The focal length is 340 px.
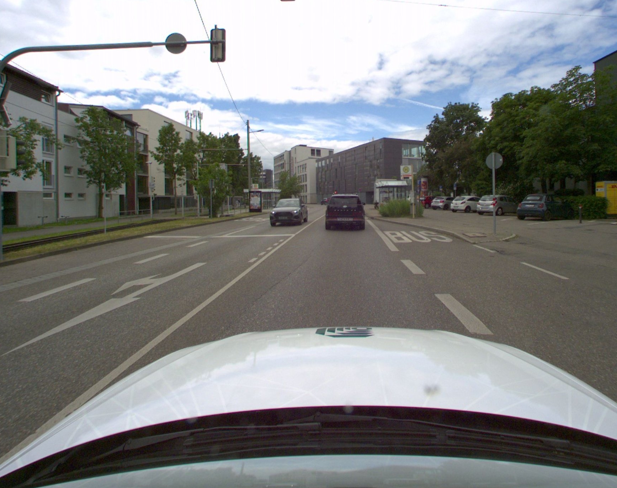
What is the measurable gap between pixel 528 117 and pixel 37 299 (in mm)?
28412

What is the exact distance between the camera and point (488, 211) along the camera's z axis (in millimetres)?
23493

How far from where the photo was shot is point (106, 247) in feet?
41.1

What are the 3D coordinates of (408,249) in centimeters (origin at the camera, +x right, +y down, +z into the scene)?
(285, 14, 963)

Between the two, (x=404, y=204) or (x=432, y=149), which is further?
(x=432, y=149)

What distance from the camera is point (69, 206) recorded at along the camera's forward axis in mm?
32542

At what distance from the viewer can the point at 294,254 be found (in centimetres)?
947

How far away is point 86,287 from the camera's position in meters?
6.84

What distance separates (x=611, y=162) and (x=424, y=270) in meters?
19.1

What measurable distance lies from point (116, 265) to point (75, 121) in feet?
98.3

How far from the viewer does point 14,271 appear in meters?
8.66

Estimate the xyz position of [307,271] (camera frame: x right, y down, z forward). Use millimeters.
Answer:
(19, 530, 7269)

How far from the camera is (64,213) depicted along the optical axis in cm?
3207

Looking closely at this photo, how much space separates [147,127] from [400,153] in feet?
148

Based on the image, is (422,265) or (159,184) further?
(159,184)

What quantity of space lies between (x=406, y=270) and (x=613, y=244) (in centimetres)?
699

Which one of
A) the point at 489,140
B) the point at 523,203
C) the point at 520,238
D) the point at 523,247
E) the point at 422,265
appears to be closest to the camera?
the point at 422,265

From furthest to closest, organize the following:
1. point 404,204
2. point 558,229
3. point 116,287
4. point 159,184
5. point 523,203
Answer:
1. point 159,184
2. point 404,204
3. point 523,203
4. point 558,229
5. point 116,287

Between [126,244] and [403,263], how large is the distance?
33.4ft

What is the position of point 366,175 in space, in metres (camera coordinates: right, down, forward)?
(12.94, -14.88, 73.51)

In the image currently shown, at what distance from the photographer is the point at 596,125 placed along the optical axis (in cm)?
2126

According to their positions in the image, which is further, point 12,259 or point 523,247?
point 12,259

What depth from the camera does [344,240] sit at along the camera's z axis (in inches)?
470
